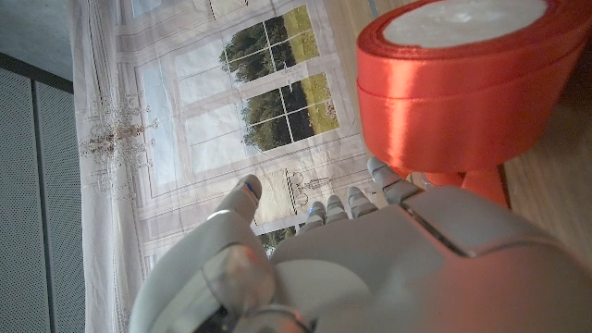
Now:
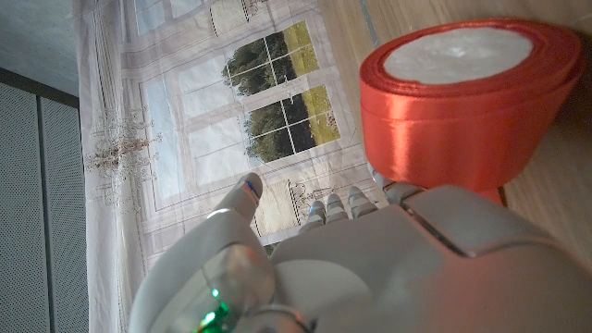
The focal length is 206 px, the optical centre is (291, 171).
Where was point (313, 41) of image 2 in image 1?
[313, 26]
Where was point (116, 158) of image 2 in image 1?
[111, 144]
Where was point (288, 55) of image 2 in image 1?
[287, 41]
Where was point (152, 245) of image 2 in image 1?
[148, 232]
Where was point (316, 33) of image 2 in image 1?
[317, 18]
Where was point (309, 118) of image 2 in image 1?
[308, 107]
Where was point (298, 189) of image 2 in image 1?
[295, 178]
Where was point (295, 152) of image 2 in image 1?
[293, 141]
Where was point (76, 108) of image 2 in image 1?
[71, 93]
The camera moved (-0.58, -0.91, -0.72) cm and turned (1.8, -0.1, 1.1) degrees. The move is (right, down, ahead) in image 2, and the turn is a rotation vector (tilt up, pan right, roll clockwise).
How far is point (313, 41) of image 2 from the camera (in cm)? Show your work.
In image 1: (313, 26)
Lens distortion: small, but non-square pixels can throw off triangulation
Depth by eye ≈ 58.0 cm
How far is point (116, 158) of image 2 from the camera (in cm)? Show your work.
In image 1: (111, 144)
Lens distortion: small
Without the rotation = (111, 144) rotated by (-1.8, 0.1, -1.1) degrees = (112, 154)
Shift in x = 112 - 116 = -4 px, too small to triangulate
Depth by eye ≈ 64.0 cm
